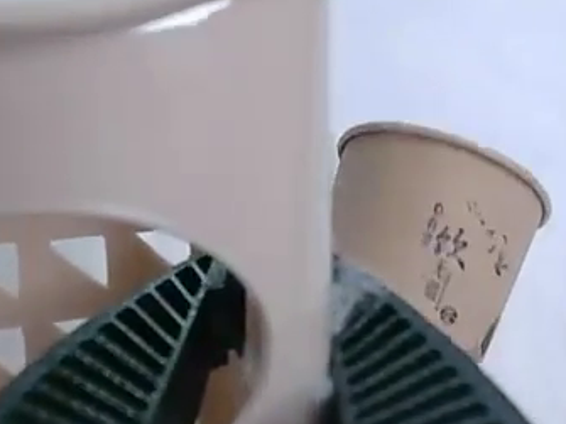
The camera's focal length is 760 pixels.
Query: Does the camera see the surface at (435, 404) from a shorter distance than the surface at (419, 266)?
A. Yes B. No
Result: A
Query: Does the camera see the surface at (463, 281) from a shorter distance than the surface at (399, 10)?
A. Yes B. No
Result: A
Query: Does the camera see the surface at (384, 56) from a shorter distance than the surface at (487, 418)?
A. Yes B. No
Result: B
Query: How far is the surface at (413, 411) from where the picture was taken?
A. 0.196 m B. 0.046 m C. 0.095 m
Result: C
